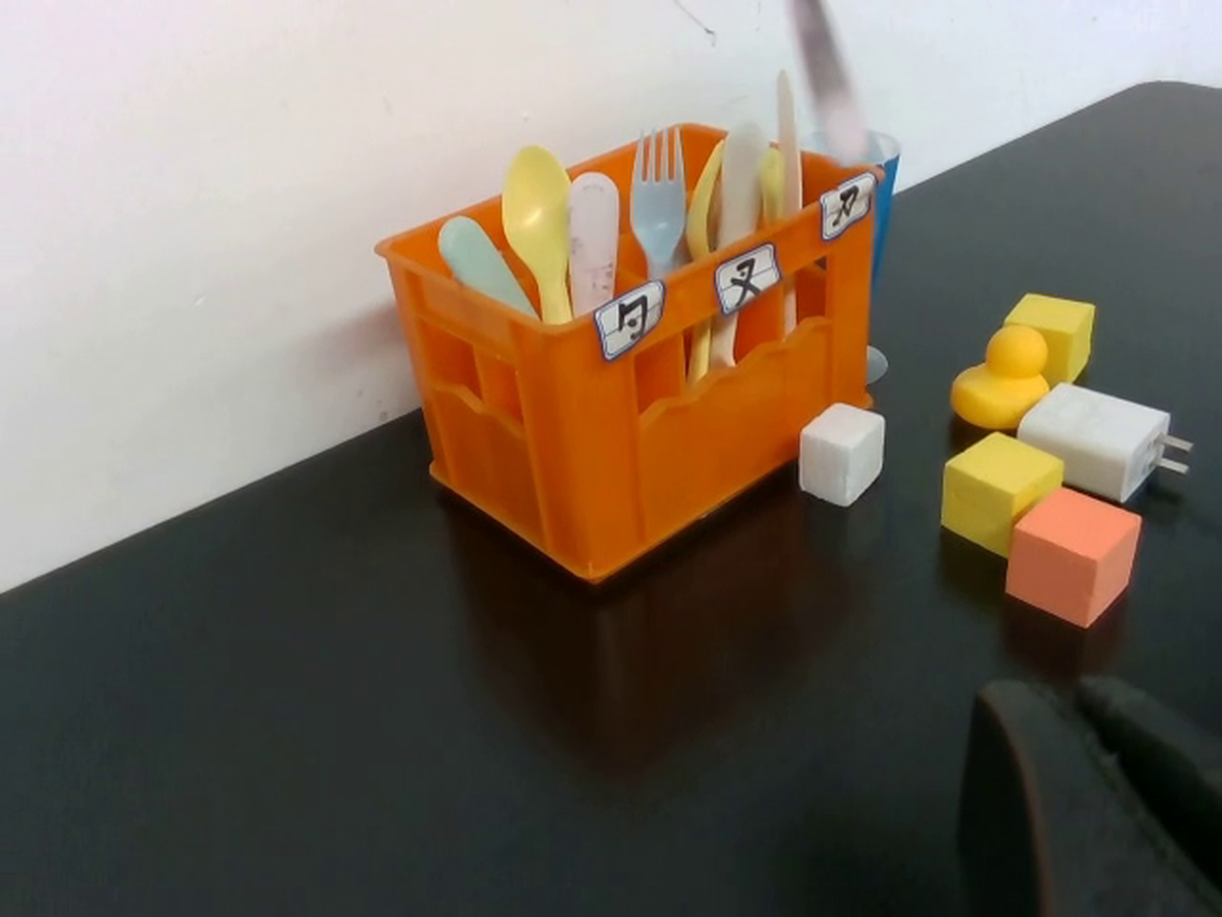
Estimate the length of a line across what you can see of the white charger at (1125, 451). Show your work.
Physical size ≈ 7.7 cm
Edge pixels: (1022, 421), (1187, 470)
Size in the image = √((1187 - 1022)² + (470 - 421)²) = 172 px
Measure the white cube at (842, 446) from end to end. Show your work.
Physical size ≈ 5.0 cm
Edge pixels: (842, 404), (842, 505)
Size in the image = 505 - 404 = 101 px
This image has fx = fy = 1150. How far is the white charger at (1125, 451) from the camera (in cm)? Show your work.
Distance from the camera = focal length × physical size / size in the image = 1150 × 7.7 / 172 = 51.5 cm
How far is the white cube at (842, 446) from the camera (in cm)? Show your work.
Distance from the camera = focal length × physical size / size in the image = 1150 × 5.0 / 101 = 56.9 cm
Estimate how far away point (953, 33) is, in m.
0.843
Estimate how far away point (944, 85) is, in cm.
86.0
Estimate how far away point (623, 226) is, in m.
0.582
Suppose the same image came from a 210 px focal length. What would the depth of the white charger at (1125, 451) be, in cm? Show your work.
Distance from the camera = focal length × physical size / size in the image = 210 × 7.7 / 172 = 9.4 cm
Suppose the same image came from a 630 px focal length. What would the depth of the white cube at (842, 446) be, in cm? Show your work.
Distance from the camera = focal length × physical size / size in the image = 630 × 5.0 / 101 = 31.2 cm
